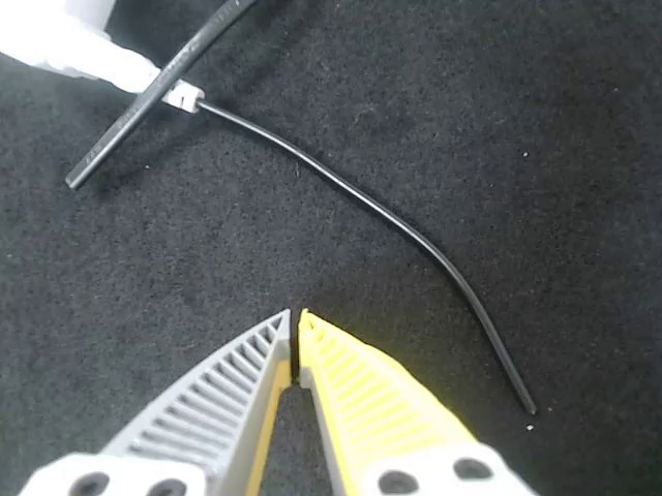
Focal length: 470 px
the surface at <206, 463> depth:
7.7 centimeters
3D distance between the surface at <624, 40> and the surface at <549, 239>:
6.2 centimeters
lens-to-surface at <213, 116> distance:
14.0 centimeters
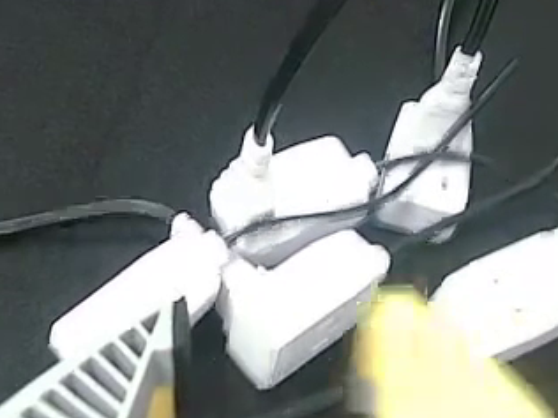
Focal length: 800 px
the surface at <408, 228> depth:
28.4 centimeters
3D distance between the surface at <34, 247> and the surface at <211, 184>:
6.6 centimeters
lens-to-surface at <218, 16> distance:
33.6 centimeters
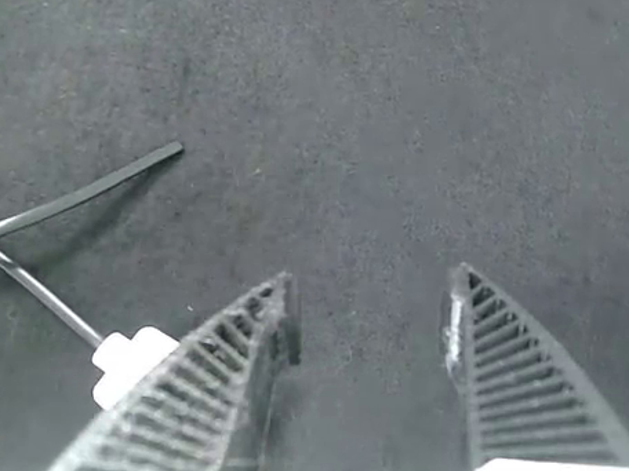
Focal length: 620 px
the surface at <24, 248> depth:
22.3 centimeters
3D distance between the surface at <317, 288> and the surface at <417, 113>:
8.0 centimeters
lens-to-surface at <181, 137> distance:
23.6 centimeters
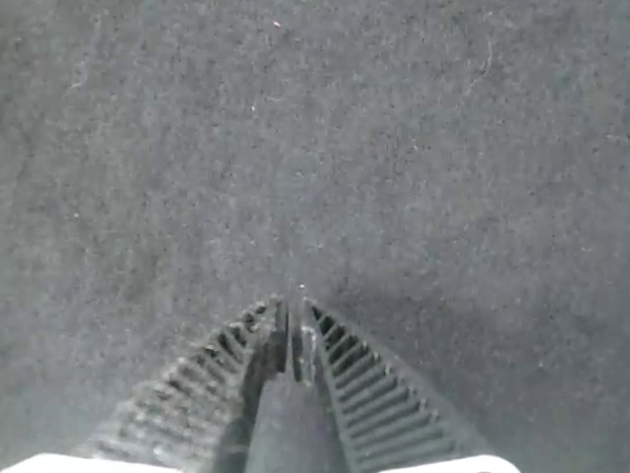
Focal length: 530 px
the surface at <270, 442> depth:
13.3 centimeters
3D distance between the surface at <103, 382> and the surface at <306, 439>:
5.6 centimeters
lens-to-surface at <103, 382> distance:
14.2 centimeters
